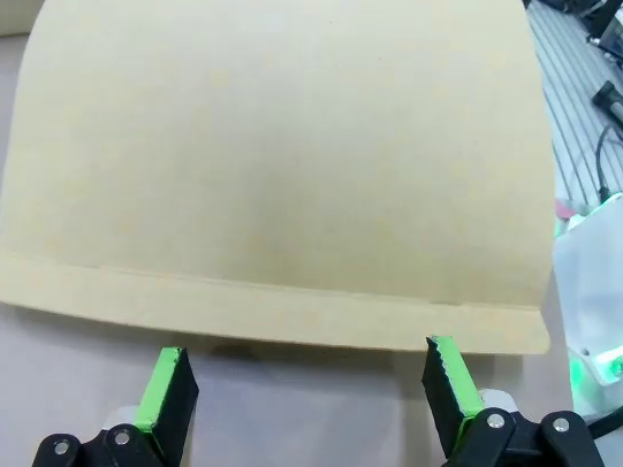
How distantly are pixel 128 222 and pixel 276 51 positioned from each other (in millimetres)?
88

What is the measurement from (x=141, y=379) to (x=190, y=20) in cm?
14.7

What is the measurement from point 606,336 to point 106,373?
363 mm

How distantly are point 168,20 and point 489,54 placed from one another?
0.144 metres

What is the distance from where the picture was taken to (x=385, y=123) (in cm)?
15.8

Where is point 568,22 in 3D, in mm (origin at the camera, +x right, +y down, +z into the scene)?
(579, -476, 729)

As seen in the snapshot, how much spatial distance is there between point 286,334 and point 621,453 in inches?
17.08

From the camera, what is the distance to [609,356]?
0.979 feet

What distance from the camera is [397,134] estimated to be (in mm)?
159

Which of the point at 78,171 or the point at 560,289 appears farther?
the point at 560,289

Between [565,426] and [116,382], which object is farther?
[116,382]

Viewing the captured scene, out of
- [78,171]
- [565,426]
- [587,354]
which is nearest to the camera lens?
[565,426]

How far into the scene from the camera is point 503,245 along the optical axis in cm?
16.4

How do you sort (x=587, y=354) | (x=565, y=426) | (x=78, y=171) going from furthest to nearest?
(x=587, y=354), (x=78, y=171), (x=565, y=426)

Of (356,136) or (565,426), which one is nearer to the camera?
(565,426)

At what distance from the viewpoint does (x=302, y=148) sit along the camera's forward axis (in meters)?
0.155

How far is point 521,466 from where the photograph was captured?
85mm

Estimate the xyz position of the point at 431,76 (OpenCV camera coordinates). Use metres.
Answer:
(0.051, -0.066, 0.163)

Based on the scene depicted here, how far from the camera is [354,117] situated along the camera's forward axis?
0.157m

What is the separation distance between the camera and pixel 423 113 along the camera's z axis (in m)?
0.161

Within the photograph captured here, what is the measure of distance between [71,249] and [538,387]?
21.7 cm

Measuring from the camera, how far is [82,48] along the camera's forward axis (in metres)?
0.145

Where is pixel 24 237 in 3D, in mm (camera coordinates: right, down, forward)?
(-117, 1, 143)
